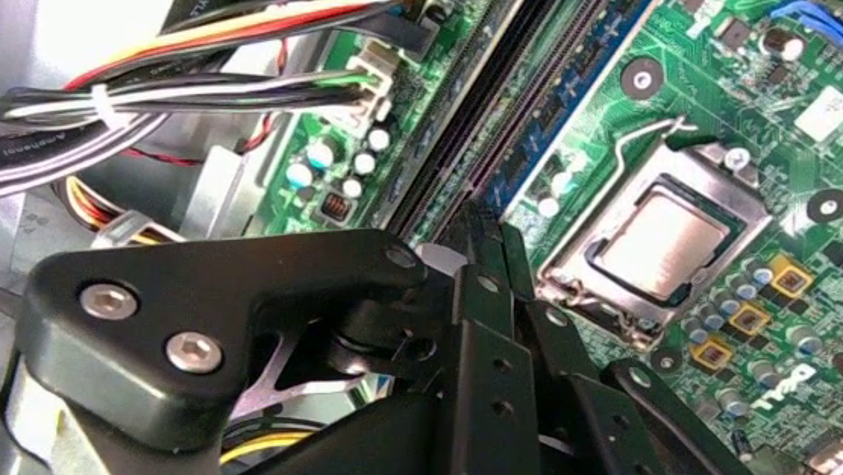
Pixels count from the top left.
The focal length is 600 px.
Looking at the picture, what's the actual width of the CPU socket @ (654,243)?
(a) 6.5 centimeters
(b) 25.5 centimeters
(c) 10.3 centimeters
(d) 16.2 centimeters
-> a
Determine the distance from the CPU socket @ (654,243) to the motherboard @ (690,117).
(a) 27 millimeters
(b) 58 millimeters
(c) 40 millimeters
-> c
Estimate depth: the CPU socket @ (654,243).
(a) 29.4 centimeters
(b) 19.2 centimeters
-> b
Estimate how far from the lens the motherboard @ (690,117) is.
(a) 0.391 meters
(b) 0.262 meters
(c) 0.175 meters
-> c
